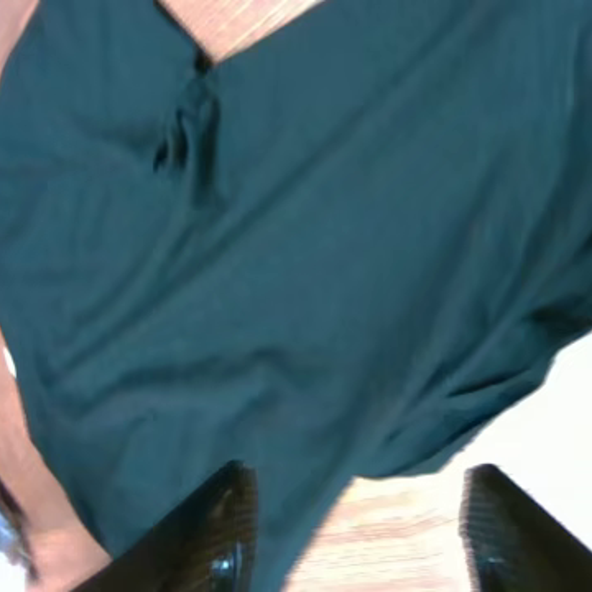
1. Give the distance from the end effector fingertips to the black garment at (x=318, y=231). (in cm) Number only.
24.9
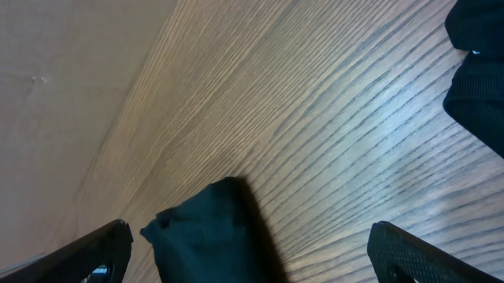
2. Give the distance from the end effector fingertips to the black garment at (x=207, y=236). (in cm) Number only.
20.2
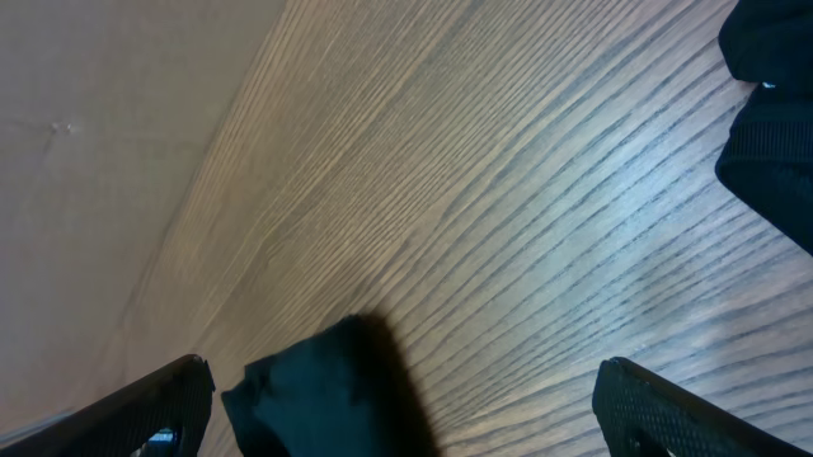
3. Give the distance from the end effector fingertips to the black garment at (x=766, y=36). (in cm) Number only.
18.7
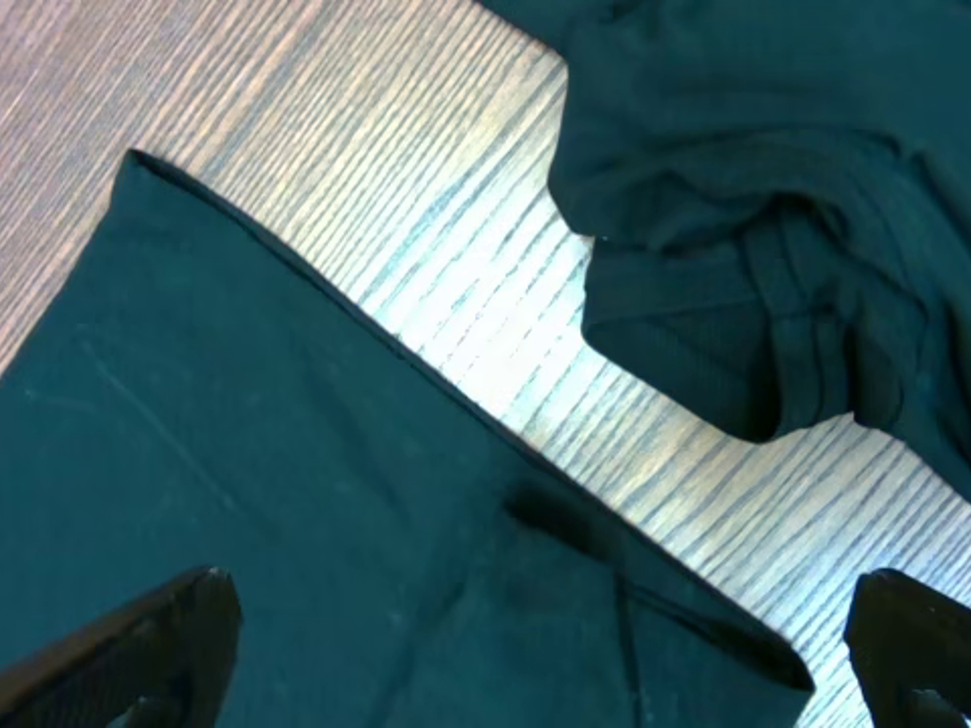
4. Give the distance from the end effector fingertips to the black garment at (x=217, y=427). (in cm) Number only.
21.4
